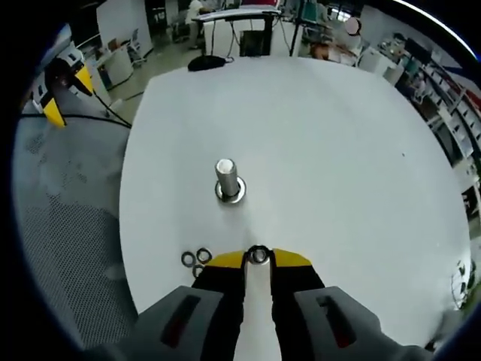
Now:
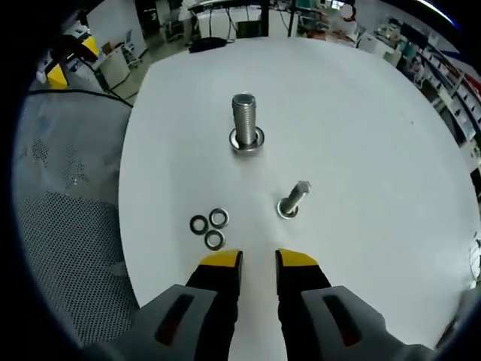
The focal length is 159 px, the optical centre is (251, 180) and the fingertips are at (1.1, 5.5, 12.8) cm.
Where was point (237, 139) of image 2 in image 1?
[221, 190]
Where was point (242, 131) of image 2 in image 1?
[225, 185]
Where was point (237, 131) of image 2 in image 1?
[221, 185]
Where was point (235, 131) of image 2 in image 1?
[219, 183]
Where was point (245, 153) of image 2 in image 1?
[229, 202]
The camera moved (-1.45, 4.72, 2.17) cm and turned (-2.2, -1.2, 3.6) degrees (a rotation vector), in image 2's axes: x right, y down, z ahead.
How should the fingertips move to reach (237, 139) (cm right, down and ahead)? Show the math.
Same point in image 1: (221, 190)
Lens distortion: small
Corrected for the turn = (221, 190) rotated by (2.2, 1.2, -3.6) degrees = (225, 186)
Parallax in y = 186 - 139 = 47 px
Pixels from centre = 186 - 180 = 6 px
Depth = (focal length * move down - pixels from centre * move ahead) / parallax = (159 * 4.72 - 6 * 2.17) / 47 = (750.48 - 13.02) / 47 = 737.46 / 47 = 15.7 cm
Right of the camera: about -1.4 cm
Down from the camera: about -4.2 cm
Offset = (right, down, depth) - fingertips = (-1.4, -4.2, 15.7) - (1.1, 5.5, 12.8) = (-2.5, -9.7, 2.9) cm
Would the fingertips close on that exact spot? no
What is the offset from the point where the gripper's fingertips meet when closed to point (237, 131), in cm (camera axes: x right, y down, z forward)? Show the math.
Same point in image 1: (221, 185)
Lens distortion: small
Corrected for the turn = (221, 185) rotated by (2.2, 1.2, -3.6) degrees = (225, 181)
Parallax in y = 181 - 131 = 50 px
Pixels from centre = 181 - 180 = 1 px
Depth = (focal length * move down - pixels from centre * move ahead) / parallax = (159 * 4.72 - 1 * 2.17) / 50 = (750.48 - 2.17) / 50 = 748.31 / 50 = 15.0 cm
Right of the camera: about -1.4 cm
Down from the camera: about -4.8 cm
Offset = (right, down, depth) - fingertips = (-1.4, -4.8, 15.0) - (1.1, 5.5, 12.8) = (-2.5, -10.3, 2.2) cm
Would the fingertips close on that exact spot? no
